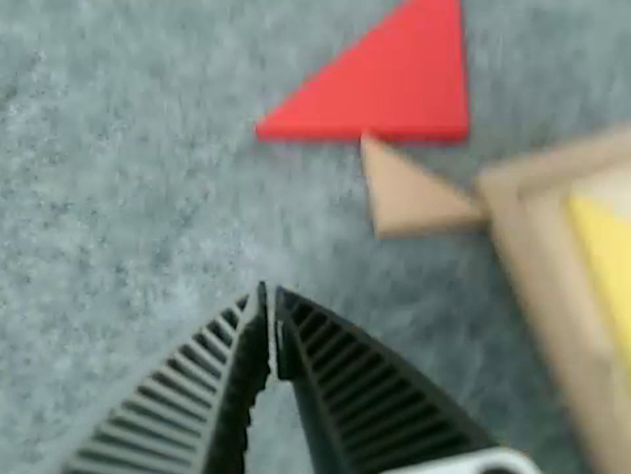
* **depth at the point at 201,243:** 19.1 centimetres.
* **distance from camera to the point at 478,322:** 17.5 centimetres.
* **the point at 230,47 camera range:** 21.2 centimetres.
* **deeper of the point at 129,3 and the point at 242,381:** The point at 129,3.
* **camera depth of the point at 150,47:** 21.5 centimetres.
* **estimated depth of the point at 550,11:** 20.4 centimetres.
